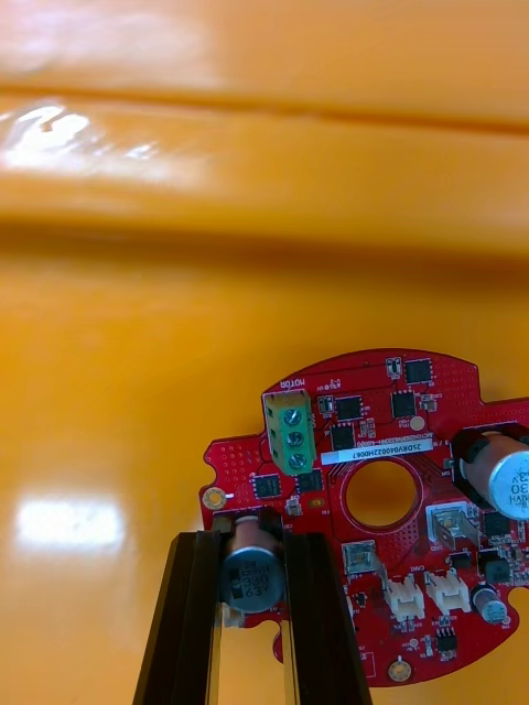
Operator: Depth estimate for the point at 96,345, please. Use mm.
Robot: 130 mm
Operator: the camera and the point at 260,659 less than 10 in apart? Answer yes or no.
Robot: yes
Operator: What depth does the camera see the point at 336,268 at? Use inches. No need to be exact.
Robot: 5 in
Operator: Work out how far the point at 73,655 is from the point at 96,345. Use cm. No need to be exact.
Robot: 12 cm
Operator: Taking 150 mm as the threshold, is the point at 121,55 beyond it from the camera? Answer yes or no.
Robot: no
